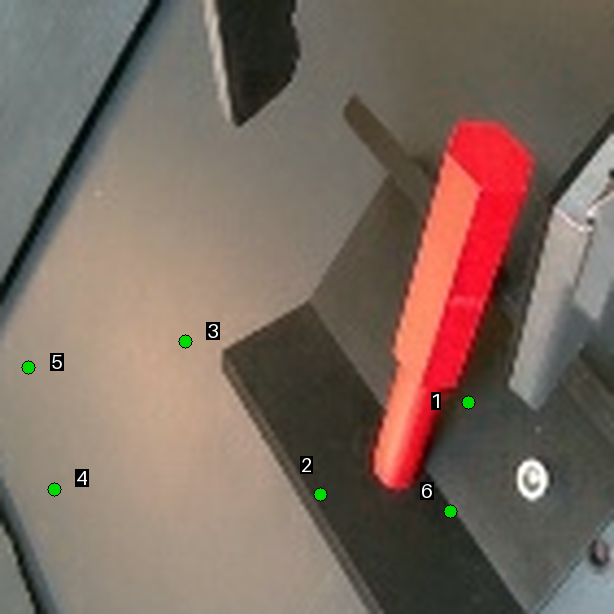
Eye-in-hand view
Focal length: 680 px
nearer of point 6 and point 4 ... point 6
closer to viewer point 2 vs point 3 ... point 2
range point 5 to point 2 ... 7.9 in
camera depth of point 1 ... 9.0 in
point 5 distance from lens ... 14.1 in
